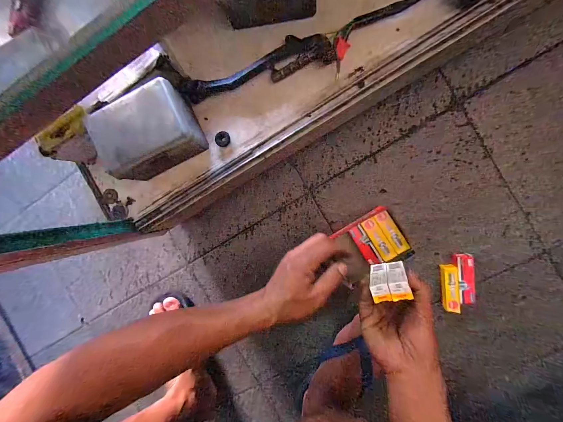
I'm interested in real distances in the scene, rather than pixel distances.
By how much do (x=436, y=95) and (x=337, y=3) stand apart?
239 mm

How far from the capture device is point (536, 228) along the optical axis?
0.423 metres

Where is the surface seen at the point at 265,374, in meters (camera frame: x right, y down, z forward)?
(-0.034, 0.353, 0.528)

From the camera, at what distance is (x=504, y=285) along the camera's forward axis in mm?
440

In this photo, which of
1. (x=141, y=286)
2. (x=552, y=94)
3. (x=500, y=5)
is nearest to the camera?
(x=500, y=5)

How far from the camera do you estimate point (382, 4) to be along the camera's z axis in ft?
0.998

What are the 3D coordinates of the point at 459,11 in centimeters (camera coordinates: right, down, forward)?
(21.0, -23.6, 29.0)

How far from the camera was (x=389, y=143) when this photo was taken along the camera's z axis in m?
0.451

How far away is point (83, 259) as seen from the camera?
560 mm

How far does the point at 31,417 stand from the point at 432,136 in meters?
0.613

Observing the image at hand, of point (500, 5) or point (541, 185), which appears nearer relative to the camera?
point (500, 5)

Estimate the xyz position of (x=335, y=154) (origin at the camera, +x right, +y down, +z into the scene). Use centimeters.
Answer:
(10.2, -10.7, 46.5)

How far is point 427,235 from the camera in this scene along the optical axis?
1.489 feet

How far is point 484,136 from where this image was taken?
16.72 inches

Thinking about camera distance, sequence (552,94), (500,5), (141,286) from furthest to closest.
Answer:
(141,286) → (552,94) → (500,5)

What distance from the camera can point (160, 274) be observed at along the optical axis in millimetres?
533

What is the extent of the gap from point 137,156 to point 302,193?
284mm

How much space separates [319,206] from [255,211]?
0.425 feet

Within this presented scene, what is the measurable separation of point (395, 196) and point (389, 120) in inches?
5.46

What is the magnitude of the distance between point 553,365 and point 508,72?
0.494m

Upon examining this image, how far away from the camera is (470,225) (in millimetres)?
440

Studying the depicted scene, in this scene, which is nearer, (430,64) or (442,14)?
(442,14)

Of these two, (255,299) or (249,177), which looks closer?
(255,299)
